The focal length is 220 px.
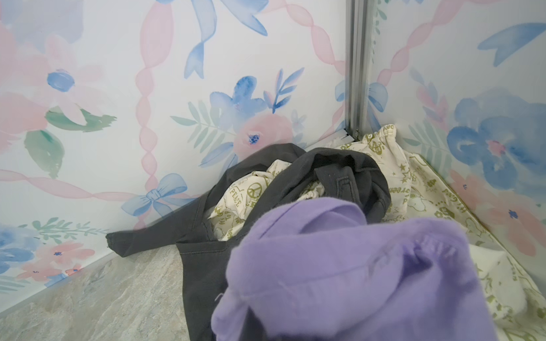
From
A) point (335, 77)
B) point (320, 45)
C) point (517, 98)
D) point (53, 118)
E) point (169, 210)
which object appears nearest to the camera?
point (517, 98)

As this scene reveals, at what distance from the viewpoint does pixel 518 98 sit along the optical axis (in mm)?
259

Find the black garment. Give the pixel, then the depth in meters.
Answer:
(203, 278), 0.383 meters

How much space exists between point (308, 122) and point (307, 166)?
23.5 centimetres

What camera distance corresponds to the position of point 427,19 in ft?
1.029

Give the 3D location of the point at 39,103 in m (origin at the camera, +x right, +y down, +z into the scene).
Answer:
(-0.338, -0.092, 0.315)

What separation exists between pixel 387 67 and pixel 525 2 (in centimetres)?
20.4

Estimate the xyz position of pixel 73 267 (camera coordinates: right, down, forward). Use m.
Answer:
(-0.474, 0.215, 0.525)

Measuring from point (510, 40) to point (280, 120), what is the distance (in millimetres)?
359

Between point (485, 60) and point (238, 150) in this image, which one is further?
point (238, 150)

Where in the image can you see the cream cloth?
(425, 192)

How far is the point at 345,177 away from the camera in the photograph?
0.312 metres

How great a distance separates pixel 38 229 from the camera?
43.3cm

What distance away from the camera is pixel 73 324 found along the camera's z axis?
0.443 m

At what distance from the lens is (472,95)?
30.2 centimetres

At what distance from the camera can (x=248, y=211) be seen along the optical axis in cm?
39.5

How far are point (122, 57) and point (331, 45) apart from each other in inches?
14.35

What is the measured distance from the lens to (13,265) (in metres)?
0.458

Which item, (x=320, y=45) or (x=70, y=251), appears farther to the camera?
(x=70, y=251)
